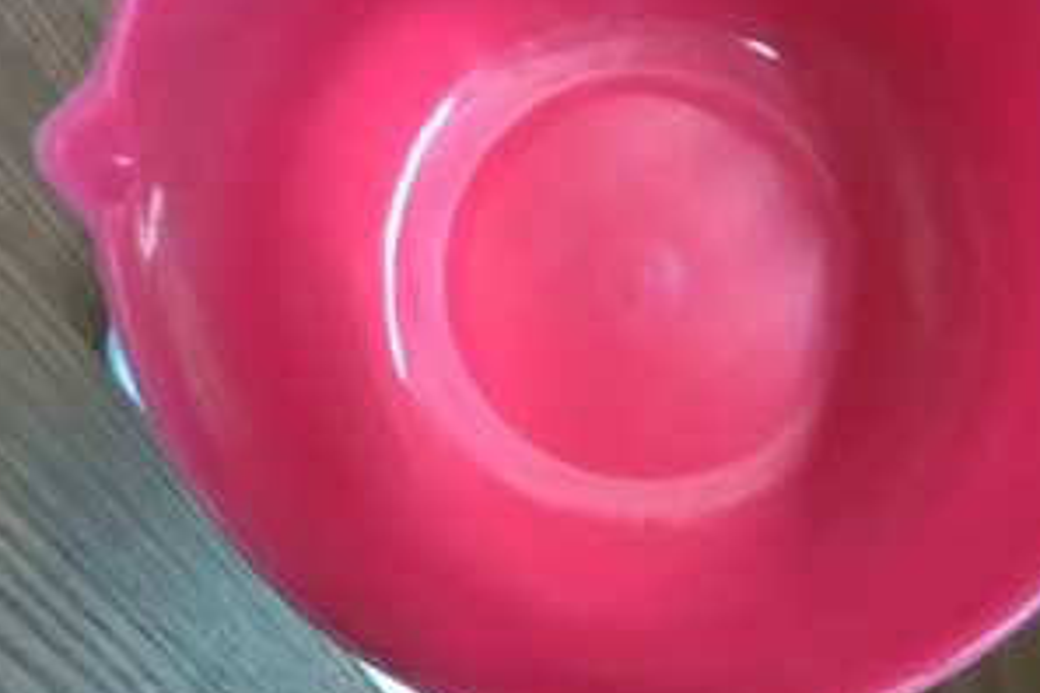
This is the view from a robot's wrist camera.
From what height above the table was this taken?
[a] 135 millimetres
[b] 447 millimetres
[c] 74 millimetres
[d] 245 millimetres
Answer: d
